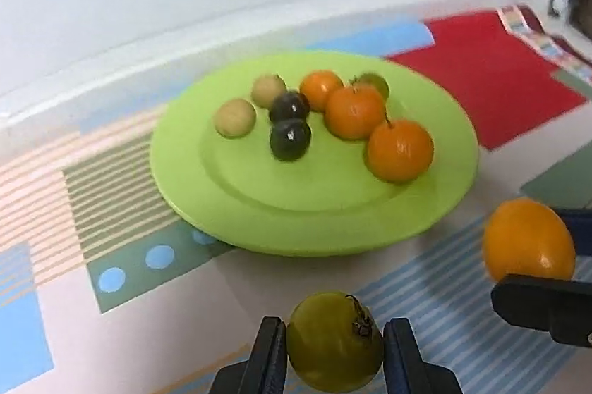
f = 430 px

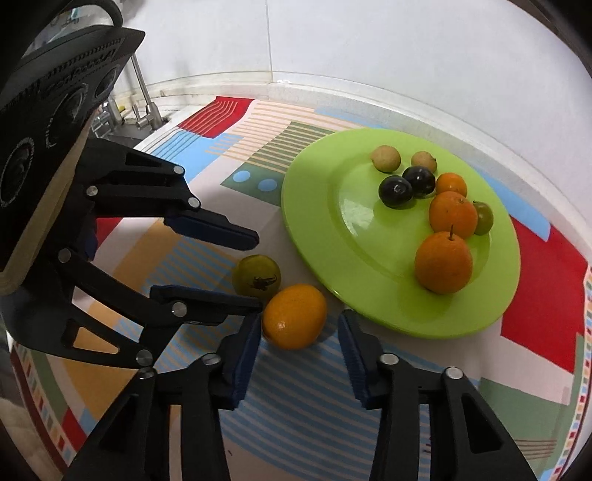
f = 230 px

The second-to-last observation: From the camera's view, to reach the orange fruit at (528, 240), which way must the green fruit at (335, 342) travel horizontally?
right
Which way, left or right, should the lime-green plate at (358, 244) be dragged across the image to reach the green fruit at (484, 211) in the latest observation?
right
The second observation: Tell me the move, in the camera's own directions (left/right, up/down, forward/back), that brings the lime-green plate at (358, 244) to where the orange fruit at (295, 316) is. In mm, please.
43 left, 37 down, 47 back
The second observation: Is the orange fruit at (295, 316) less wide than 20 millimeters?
No
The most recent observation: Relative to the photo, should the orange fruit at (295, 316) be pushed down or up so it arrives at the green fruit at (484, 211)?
up
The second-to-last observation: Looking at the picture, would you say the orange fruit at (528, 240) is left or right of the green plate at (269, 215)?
right
